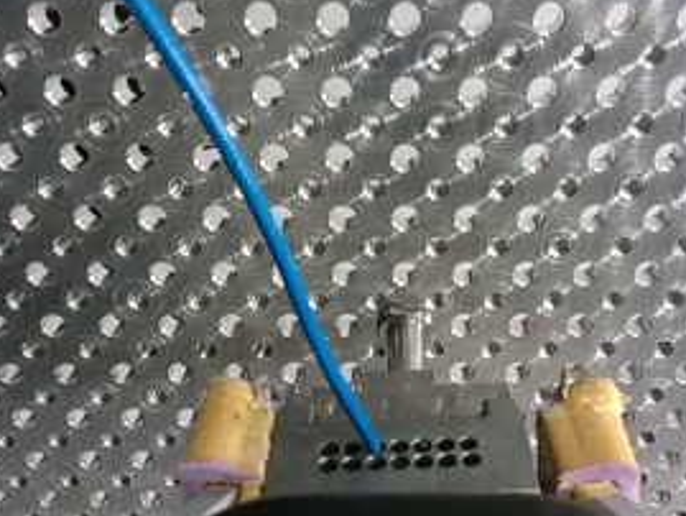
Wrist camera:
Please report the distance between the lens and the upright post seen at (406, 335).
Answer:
about 24.9cm
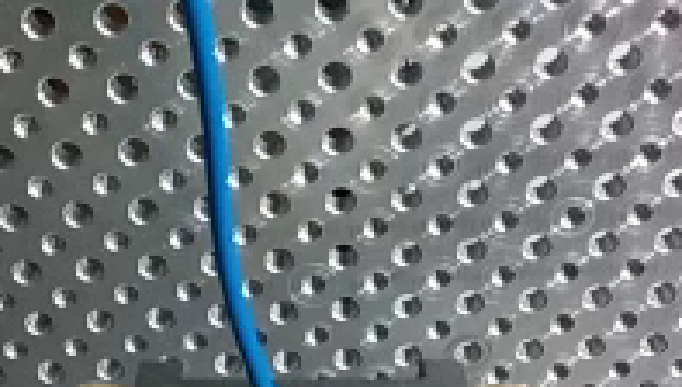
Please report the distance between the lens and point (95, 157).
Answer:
about 30.4cm
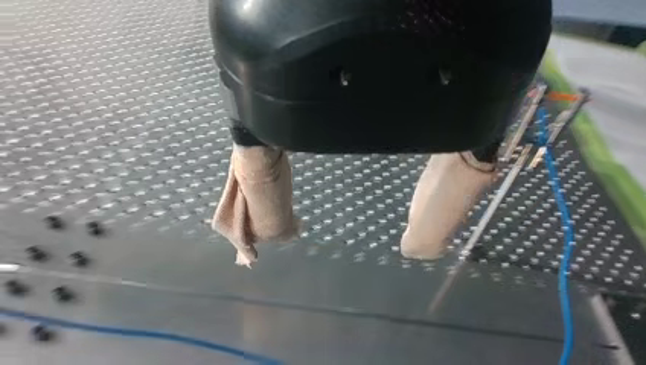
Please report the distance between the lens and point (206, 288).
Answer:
about 33.5cm
